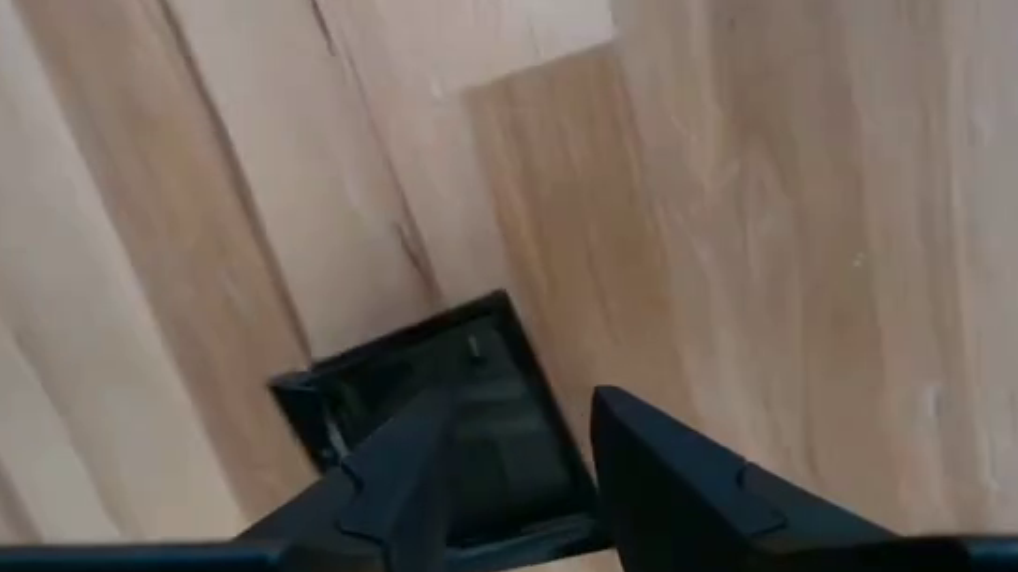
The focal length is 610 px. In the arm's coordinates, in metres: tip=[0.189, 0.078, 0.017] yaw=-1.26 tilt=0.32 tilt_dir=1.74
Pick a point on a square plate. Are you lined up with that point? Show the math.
Square plate: at (509, 417)
Spot straight below the gripper: (560, 345)
Error right in the picture ≈ -0.009 m
Error up in the picture ≈ -0.015 m
Picture right, in the arm's axes = (cos(yaw), sin(yaw)) = (cos(-1.26), sin(-1.26)) = (0.306, -0.952)
Picture up, in the arm's axes = (-sin(yaw), cos(yaw)) = (0.952, 0.306)
Move = error right * picture right + error up * picture up = -0.009 * (0.306, -0.952) + (-0.015) * (0.952, 0.306) = (-0.017, 0.004) m
New position = tip + move = (0.189, 0.078) + (-0.017, 0.004) = (0.172, 0.082) m
Length of the move = sqrt((-0.017)^2 + 0.004^2) = 0.017 m
Lined up (within 0.02 m)? 0.017 < 0.02, so yes
